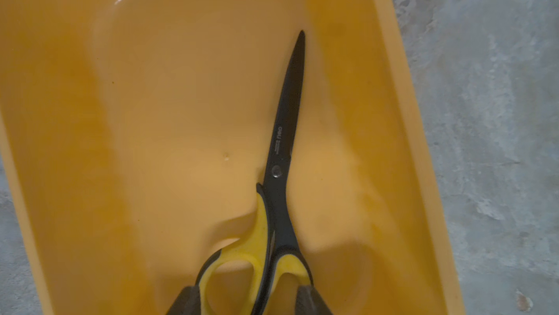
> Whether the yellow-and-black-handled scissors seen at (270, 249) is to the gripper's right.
yes
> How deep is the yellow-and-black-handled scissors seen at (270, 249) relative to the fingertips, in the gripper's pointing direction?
approximately 50mm
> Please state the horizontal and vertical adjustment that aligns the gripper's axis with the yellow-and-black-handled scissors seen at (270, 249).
right 12mm and down 33mm
